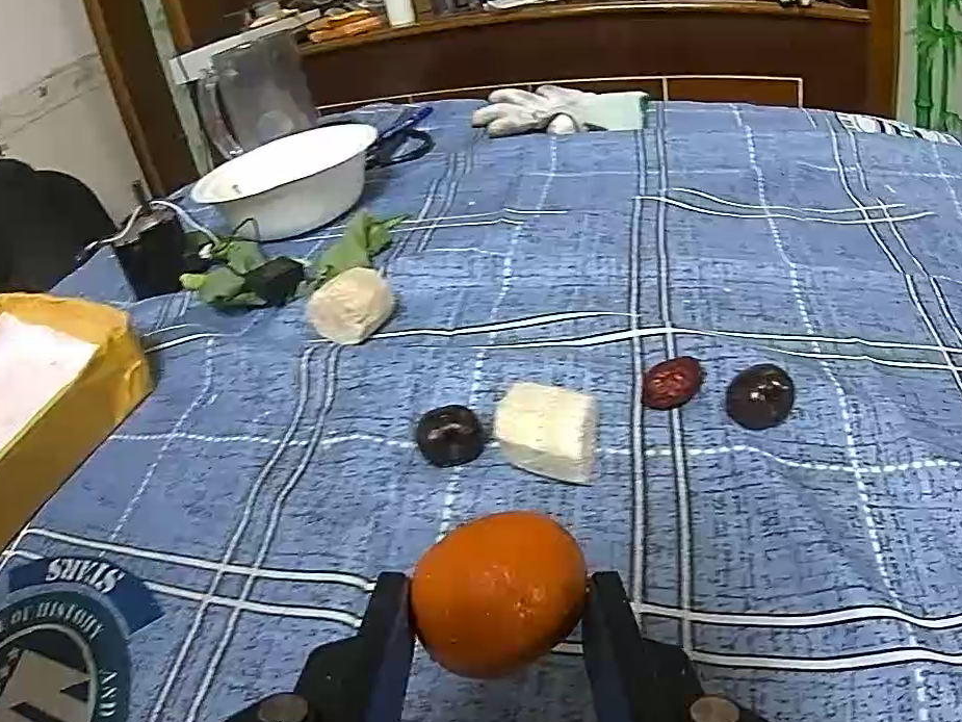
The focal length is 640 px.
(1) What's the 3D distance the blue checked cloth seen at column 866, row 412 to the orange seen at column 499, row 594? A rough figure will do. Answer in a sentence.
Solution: A straight line from the blue checked cloth to the orange would be 20 cm long.
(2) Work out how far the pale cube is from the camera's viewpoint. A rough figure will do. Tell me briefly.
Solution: The pale cube is at a depth of 22 cm.
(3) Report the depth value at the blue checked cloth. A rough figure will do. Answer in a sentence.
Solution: Seen from the camera, the blue checked cloth lies at a depth of 23 cm.
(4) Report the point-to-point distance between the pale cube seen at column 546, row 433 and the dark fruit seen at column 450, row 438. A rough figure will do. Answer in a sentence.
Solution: From the pale cube to the dark fruit it is 4 cm.
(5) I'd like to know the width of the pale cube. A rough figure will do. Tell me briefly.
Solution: The width of the pale cube is 4 cm.
